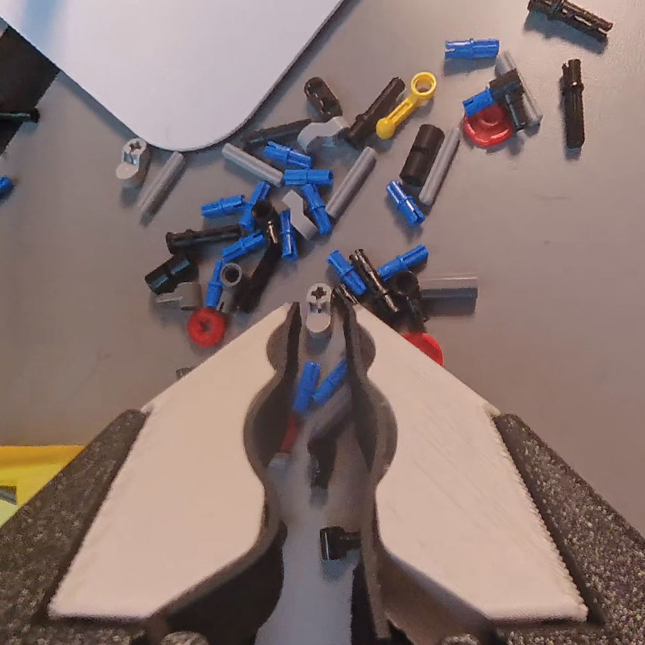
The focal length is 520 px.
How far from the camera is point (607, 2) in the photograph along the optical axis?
0.159m

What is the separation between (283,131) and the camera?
0.174 metres

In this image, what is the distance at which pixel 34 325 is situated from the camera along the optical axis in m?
0.191

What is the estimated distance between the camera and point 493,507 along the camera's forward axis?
7.5 cm

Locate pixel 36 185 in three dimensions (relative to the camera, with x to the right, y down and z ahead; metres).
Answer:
(-0.105, -0.049, 0.199)

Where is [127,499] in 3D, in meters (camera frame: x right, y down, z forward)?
(-0.029, 0.027, 0.077)

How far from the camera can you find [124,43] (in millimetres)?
194

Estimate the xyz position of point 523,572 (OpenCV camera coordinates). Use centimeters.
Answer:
(2.7, 3.3, 6.5)

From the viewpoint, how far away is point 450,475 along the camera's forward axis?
8.1cm

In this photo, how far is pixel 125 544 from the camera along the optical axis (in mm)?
70

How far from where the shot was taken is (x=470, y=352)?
0.500 ft

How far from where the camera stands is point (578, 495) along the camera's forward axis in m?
0.077
